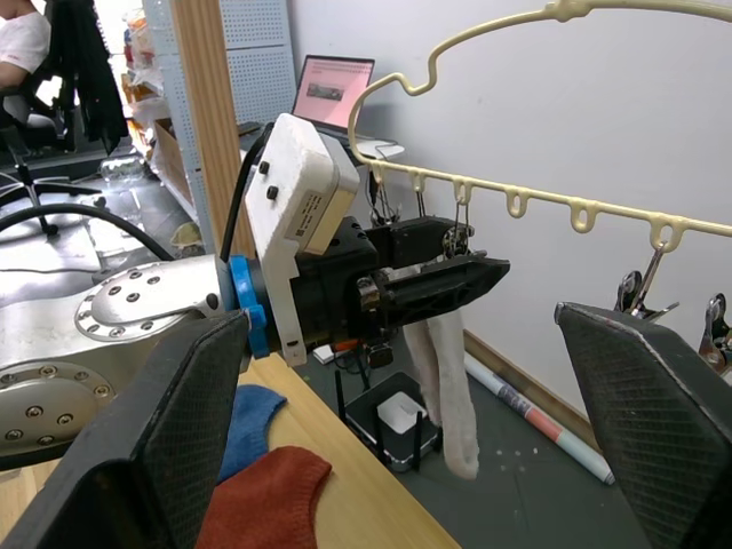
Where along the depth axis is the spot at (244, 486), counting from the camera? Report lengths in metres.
About 0.346m
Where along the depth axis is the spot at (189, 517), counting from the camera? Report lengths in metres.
About 0.069m
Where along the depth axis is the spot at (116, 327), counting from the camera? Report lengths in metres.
About 0.181m
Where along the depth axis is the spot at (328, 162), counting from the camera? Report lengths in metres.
About 0.157m
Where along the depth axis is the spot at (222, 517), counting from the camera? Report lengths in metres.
About 0.327m
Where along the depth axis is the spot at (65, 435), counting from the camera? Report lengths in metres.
About 0.180m
